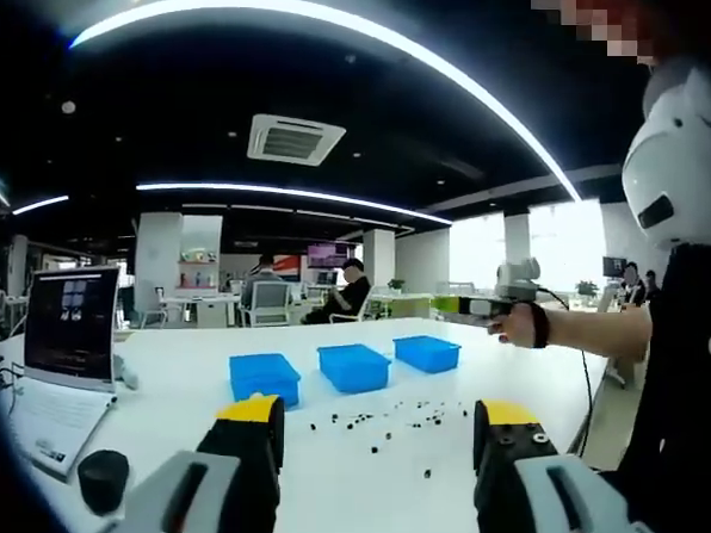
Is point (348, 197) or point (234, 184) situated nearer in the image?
point (234, 184)

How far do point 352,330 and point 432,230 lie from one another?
4.667m

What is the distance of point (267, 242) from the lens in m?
5.206

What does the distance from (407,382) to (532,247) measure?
469.9cm

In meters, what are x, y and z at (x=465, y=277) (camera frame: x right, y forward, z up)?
(2.295, 4.892, -0.201)

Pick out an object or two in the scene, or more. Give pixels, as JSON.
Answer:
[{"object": "open laptop", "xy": [63, 358]}, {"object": "black mouse", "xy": [101, 478]}]

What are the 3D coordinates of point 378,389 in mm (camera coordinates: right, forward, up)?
(44, 453, -242)

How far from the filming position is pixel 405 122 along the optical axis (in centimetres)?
227.6

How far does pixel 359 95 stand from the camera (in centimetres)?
190.1

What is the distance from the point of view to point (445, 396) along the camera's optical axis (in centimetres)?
40.3

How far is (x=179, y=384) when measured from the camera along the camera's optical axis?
389mm

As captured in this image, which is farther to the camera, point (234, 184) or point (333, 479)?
point (234, 184)

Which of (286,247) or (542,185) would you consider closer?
(542,185)

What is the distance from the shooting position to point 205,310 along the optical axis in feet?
8.923

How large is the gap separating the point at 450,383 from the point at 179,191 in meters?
4.820

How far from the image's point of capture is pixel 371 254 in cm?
536.6

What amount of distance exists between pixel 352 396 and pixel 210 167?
11.750 feet

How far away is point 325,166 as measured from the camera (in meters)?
3.270
